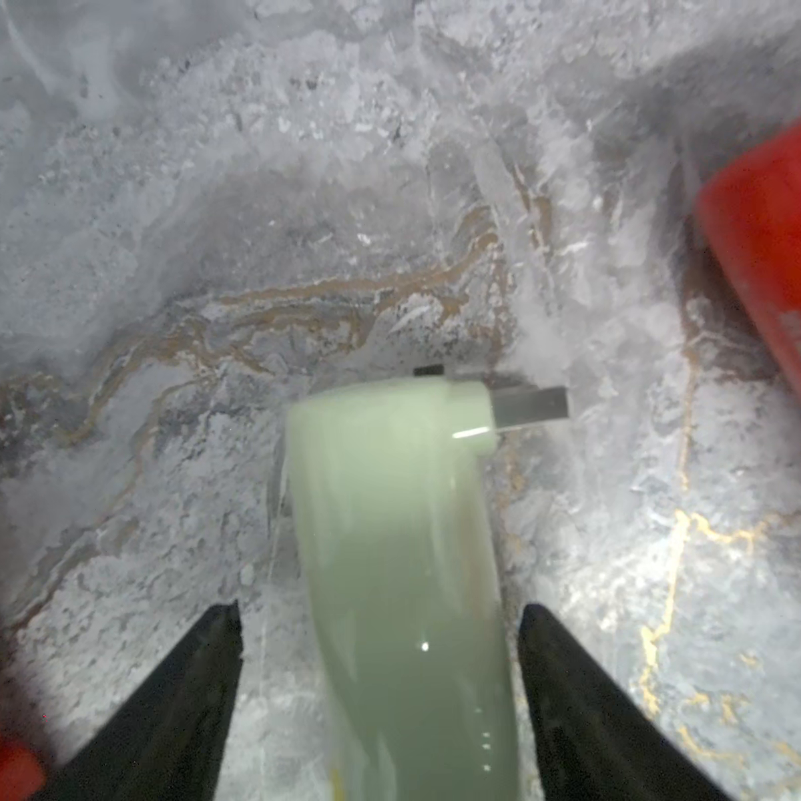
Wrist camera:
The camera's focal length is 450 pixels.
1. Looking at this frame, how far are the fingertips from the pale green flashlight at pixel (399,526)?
The fingertips are 3.0 centimeters from the pale green flashlight at pixel (399,526).
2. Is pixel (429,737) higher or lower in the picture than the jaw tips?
In the picture, pixel (429,737) appears lower than the jaw tips.
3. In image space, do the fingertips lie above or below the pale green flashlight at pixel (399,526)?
The fingertips appear below the pale green flashlight at pixel (399,526) in the picture.
